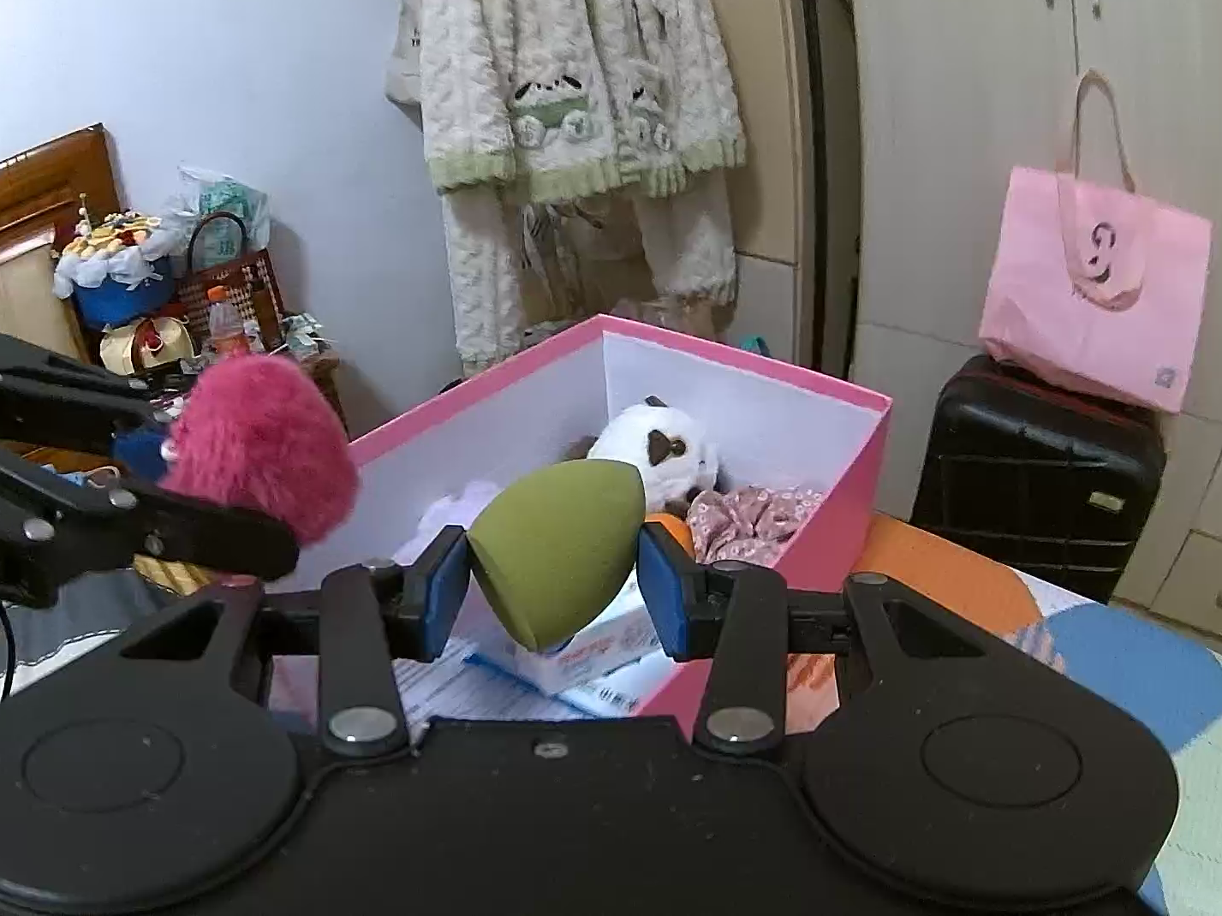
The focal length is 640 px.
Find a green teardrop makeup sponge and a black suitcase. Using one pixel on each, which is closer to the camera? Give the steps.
Green teardrop makeup sponge: pixel (553, 546), depth ≈ 13.8 cm
Black suitcase: pixel (1039, 477), depth ≈ 63.5 cm
Comparison: 13.8 < 63.5
Closer: green teardrop makeup sponge
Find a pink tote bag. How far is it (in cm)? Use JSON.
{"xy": [1086, 241], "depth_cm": 58.7}
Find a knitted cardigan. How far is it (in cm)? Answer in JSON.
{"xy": [577, 71], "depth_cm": 88.5}
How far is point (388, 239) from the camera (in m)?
1.51
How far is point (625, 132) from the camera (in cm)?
97.2
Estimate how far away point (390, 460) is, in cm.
33.7
